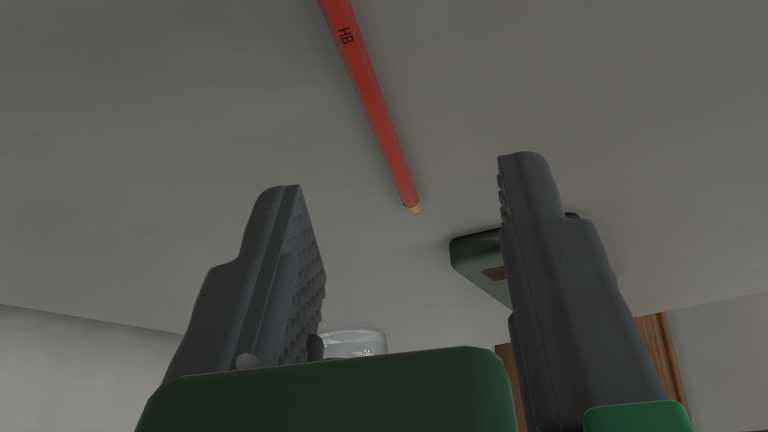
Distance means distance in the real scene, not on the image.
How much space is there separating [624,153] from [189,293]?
261mm

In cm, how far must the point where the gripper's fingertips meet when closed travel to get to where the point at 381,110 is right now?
6.4

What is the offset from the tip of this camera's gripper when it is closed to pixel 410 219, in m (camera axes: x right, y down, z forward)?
(0.007, 0.001, 0.158)

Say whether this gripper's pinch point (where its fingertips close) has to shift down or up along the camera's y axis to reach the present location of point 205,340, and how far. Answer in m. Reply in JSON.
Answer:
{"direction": "down", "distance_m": 0.020}

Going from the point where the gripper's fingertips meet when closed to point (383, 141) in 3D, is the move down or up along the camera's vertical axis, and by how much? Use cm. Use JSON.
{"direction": "up", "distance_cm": 2.6}

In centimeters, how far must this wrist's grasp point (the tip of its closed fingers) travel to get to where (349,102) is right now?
7.3

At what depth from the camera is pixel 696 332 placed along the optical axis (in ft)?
5.791

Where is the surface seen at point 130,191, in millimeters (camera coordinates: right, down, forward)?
(-102, -10, 267)

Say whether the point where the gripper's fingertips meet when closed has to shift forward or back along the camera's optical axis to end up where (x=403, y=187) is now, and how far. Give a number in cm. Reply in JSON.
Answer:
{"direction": "forward", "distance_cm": 10.7}

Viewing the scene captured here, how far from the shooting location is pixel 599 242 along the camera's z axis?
0.376 ft

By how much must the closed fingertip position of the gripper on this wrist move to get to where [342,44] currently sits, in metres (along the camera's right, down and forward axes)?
(-0.016, -0.047, 0.020)

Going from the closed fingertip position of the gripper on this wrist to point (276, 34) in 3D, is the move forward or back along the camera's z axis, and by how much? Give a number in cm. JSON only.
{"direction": "forward", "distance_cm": 2.6}

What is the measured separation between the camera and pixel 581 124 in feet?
0.798

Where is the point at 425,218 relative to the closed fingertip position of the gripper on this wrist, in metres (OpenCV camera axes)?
(0.014, 0.000, 0.158)

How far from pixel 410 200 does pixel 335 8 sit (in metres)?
0.124

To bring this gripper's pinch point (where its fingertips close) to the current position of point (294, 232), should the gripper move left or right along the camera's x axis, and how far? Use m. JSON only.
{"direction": "left", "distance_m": 0.025}

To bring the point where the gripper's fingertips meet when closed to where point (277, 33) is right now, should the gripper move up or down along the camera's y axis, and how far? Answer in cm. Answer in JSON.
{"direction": "up", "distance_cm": 5.1}

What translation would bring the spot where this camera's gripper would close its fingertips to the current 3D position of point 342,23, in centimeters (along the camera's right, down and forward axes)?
(-1.6, -5.0, 1.3)

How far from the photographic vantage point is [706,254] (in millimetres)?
402
